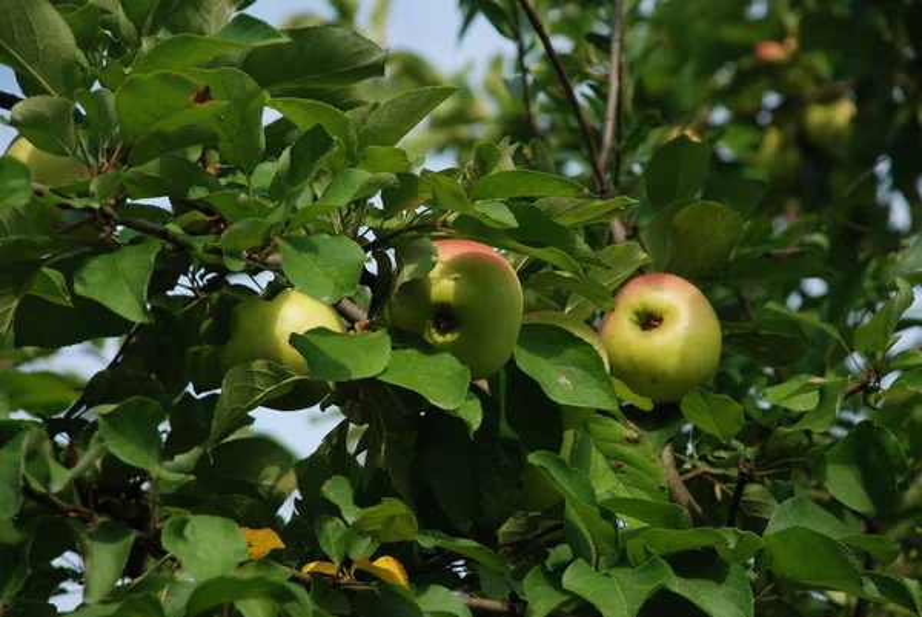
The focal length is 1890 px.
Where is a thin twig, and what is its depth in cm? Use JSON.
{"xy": [681, 488], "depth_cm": 116.6}
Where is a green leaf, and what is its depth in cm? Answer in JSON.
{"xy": [208, 45], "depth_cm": 91.7}
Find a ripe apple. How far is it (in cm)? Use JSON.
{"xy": [464, 306], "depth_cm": 97.9}
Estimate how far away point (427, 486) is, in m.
1.047
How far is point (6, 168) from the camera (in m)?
0.877
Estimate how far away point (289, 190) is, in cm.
93.8
